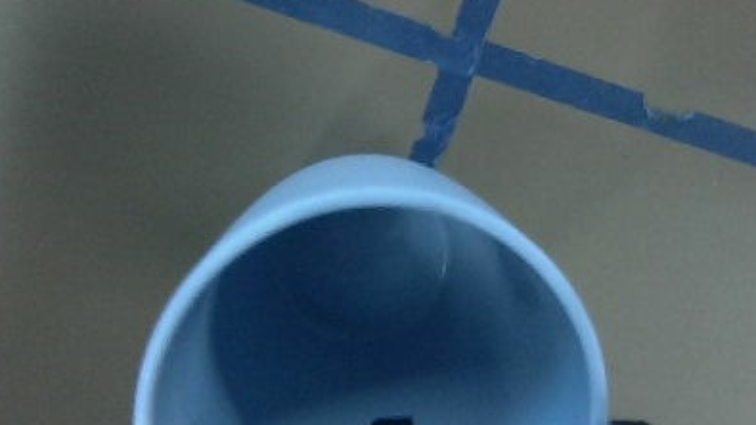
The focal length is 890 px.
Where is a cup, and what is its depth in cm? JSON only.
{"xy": [368, 293], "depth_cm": 24.7}
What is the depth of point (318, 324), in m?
0.24
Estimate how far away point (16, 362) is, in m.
0.24
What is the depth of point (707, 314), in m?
0.27
